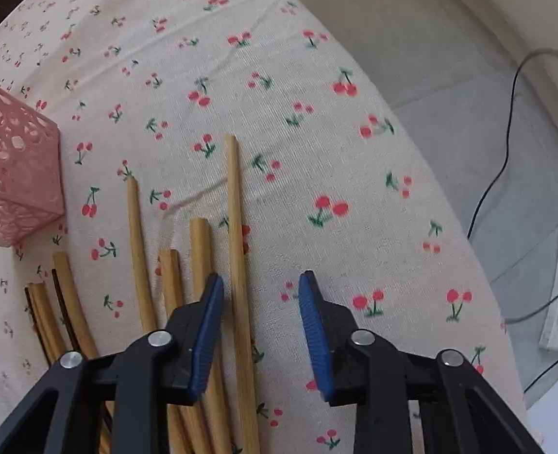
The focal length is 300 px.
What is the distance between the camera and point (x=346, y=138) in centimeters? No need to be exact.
13 cm
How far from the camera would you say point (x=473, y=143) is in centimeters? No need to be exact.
38 cm
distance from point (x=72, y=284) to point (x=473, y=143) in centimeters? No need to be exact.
51 cm
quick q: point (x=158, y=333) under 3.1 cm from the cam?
no
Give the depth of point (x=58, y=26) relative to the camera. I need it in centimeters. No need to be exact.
16 cm
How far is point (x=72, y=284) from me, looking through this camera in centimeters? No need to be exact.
14 cm
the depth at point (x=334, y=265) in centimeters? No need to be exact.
13 cm
